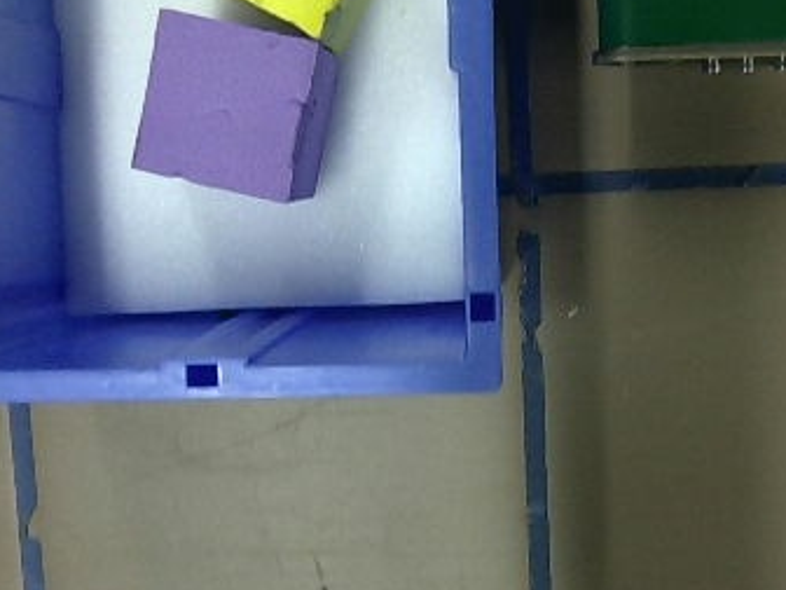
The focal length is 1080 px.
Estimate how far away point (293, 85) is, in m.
0.396
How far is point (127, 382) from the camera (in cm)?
36.0
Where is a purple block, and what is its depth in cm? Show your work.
Pixel: (237, 101)
Edges: (148, 90), (327, 127)
Size in pixels = √((327 - 148)² + (127 - 90)²) = 183 px
Actual size ≈ 6.6 cm
Distance = focal length × actual size / size in pixels = 1080 × 6.6 / 183 = 39.0 cm
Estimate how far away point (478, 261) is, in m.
0.357
